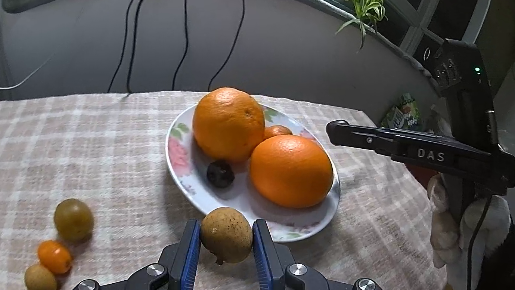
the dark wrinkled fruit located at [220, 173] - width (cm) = 2.3
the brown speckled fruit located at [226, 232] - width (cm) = 2.4
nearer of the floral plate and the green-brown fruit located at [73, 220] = green-brown fruit
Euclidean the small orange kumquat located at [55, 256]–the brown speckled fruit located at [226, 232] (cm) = 12.4
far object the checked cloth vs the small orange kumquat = checked cloth
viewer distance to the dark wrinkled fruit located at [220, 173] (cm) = 19.9
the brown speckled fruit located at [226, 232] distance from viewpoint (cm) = 10.6
